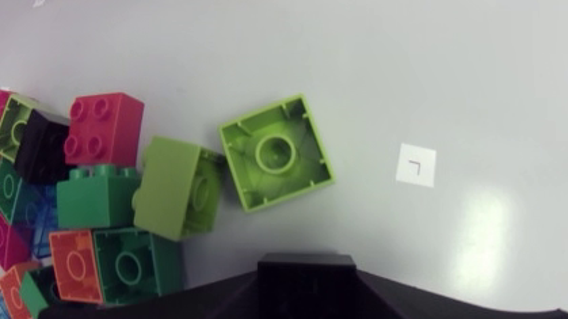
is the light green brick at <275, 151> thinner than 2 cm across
Nope.

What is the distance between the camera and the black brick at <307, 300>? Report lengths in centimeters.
9.8 cm.

